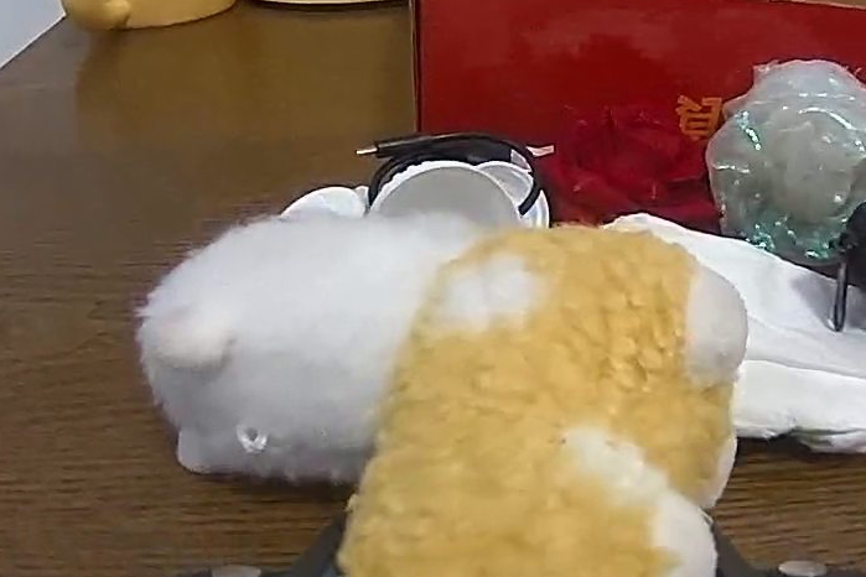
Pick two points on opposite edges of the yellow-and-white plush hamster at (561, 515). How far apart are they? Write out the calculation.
True size ≈ 4.7 cm
Endpoints: (359, 489), (711, 535)
Size in the image = sqrt((711 - 359)^2 + (535 - 489)^2) = 355 px
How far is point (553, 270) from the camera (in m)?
0.139
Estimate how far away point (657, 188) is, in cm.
26.7
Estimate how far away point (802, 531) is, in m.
0.186
